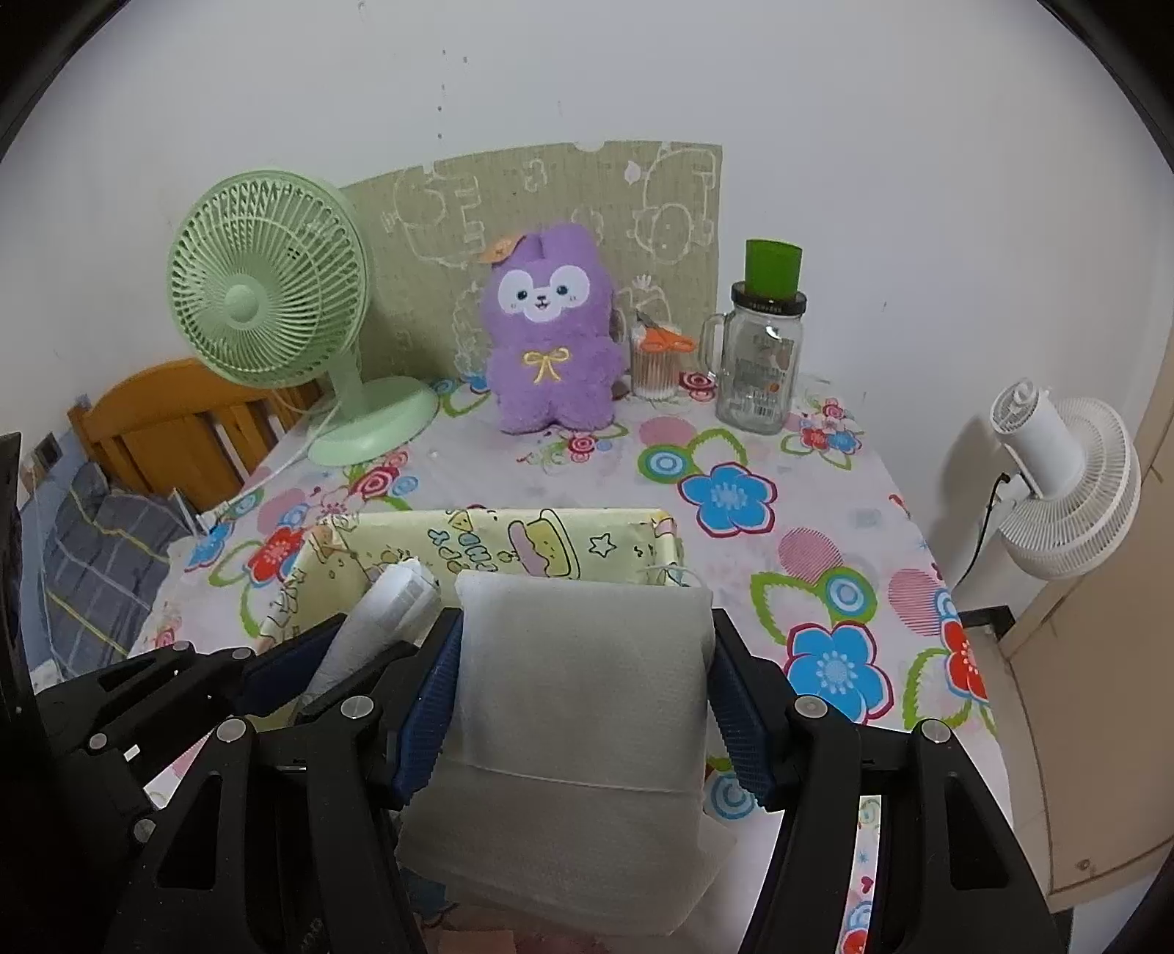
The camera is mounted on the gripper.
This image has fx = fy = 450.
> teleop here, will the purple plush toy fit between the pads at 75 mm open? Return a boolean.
false
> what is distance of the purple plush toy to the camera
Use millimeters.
409 mm
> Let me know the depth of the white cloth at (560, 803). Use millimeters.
80 mm
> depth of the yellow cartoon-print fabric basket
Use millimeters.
236 mm
